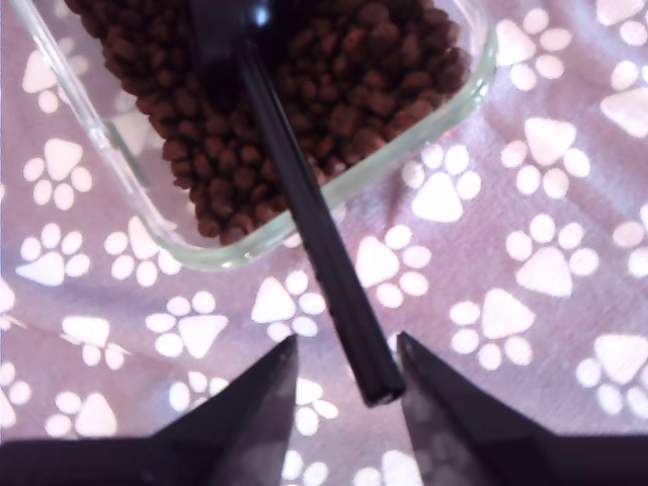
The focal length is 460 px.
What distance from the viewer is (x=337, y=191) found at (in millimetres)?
131

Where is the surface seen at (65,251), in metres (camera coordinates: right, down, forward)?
(-0.119, 0.001, 0.206)

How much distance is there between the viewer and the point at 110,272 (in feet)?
0.666

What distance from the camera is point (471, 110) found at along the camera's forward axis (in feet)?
0.426

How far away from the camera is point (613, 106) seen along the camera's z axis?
180mm

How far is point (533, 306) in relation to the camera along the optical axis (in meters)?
0.180

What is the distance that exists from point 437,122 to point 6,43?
212mm

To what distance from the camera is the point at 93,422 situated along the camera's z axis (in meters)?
0.199

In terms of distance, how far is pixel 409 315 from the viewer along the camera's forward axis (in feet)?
0.609

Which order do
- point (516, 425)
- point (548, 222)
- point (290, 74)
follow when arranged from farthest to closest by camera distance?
point (548, 222) > point (290, 74) > point (516, 425)

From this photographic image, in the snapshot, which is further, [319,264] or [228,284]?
[228,284]

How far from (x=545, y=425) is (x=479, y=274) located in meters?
0.062

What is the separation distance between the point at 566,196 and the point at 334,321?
124 mm

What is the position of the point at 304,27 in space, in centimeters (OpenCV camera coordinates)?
(-0.9, -7.5, 15.7)

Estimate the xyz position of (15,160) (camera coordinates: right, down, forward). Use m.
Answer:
(-0.145, -0.040, 0.211)

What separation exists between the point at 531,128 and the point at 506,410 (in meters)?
0.133

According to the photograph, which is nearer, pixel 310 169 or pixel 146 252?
pixel 310 169

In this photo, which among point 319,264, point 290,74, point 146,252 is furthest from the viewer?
point 146,252

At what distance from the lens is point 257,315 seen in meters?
0.191

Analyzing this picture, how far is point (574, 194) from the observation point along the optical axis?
18.0cm

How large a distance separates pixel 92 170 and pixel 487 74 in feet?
0.560

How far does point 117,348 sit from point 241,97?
0.115m

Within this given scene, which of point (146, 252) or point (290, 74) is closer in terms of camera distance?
point (290, 74)
